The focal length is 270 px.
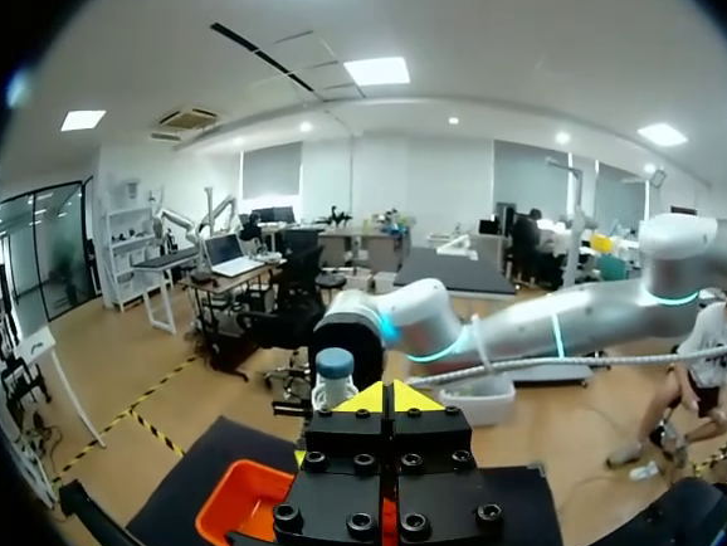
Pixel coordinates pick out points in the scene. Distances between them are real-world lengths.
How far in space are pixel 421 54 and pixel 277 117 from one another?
7.477 ft

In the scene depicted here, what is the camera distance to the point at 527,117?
261.6cm

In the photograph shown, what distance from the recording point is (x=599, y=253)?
2.676 meters

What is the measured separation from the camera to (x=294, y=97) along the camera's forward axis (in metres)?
2.853

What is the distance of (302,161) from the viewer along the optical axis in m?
5.038

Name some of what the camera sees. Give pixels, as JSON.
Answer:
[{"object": "orange bin", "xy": [242, 506]}]

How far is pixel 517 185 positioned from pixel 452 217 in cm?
145.0

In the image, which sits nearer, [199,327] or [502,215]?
[199,327]

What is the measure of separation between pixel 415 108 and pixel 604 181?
420.0 centimetres

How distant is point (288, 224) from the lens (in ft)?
17.228

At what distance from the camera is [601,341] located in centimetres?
23.3

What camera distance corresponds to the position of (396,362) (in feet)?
6.594

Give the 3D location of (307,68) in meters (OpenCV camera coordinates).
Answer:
(-0.614, -2.059, 2.070)

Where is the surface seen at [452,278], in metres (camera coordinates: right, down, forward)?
(0.532, 0.033, 1.546)

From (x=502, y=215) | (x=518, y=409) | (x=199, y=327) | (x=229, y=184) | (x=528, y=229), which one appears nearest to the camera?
(x=518, y=409)

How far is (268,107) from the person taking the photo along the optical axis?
10.083 feet

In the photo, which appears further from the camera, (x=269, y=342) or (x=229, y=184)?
(x=229, y=184)

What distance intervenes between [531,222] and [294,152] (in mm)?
4644
